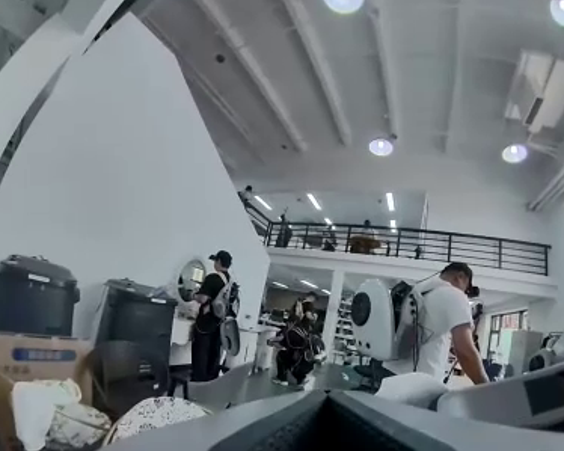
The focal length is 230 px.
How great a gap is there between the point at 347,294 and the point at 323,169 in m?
3.537

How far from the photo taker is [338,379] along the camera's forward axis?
127.20 inches

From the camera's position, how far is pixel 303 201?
6.902 meters

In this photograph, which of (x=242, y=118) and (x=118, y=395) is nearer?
(x=118, y=395)

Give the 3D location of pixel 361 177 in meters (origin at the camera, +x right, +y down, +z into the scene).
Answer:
(2.060, -1.345, 5.957)

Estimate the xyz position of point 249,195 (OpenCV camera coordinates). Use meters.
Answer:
(-0.978, -0.919, 7.111)

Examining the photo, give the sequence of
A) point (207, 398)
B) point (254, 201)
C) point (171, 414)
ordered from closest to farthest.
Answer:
point (171, 414) < point (207, 398) < point (254, 201)

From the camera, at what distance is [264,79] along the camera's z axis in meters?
5.099

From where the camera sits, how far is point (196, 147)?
2973 millimetres

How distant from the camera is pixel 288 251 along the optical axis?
20.938 feet

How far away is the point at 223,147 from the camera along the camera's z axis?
22.851ft

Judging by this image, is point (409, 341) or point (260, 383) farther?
point (260, 383)

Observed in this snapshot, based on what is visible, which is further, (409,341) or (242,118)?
(242,118)

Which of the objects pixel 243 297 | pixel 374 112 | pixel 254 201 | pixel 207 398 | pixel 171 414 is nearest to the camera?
pixel 171 414

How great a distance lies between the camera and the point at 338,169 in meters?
6.289

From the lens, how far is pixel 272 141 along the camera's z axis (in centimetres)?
678.9

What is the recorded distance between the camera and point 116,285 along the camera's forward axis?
5.458 ft

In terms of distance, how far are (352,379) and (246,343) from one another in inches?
76.36

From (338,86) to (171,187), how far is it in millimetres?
4399

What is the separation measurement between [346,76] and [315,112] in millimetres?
1212

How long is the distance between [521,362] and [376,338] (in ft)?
18.653

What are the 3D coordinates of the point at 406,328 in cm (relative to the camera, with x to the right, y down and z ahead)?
(54.9, 44.0, 84.2)

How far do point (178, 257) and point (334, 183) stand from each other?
4.662 m
